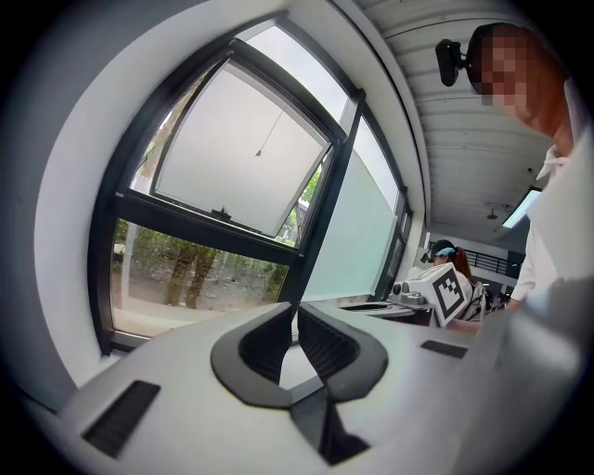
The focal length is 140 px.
### What depth would a depth sensor at the camera report for the spot at pixel (290,122)?
Options: 111.4 cm | 179.9 cm | 69.0 cm | 42.8 cm
69.0 cm

### Can you tell if the spot at pixel (264,132) is closer to the camera than the spot at pixel (312,160)?
Options: Yes | No
Yes

### How far is the spot at pixel (343,198) from me, looking through this camera?
Options: 105.9 cm | 372.8 cm | 198.7 cm
105.9 cm

### From where the camera stands, is the spot at pixel (366,260) or the spot at pixel (254,240) closer?
Options: the spot at pixel (254,240) | the spot at pixel (366,260)
the spot at pixel (254,240)

### is the camera less than 35 cm away from the spot at pixel (262,130)
Options: Yes | No
No

### Measure how far the spot at pixel (366,260) and the spot at pixel (343,198) are from each other.
Options: 58.6 cm | 87.3 cm
87.3 cm

